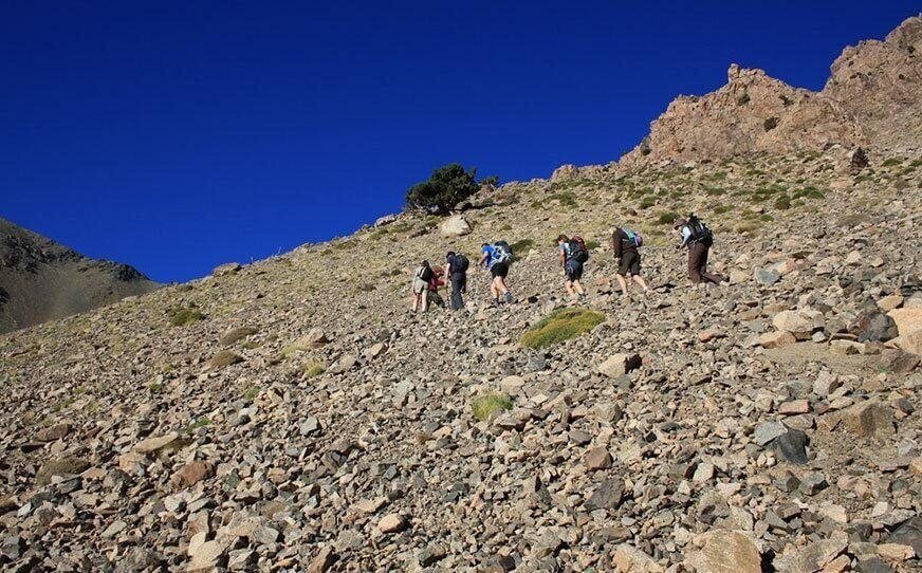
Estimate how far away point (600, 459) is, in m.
7.227
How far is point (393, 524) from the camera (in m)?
7.137
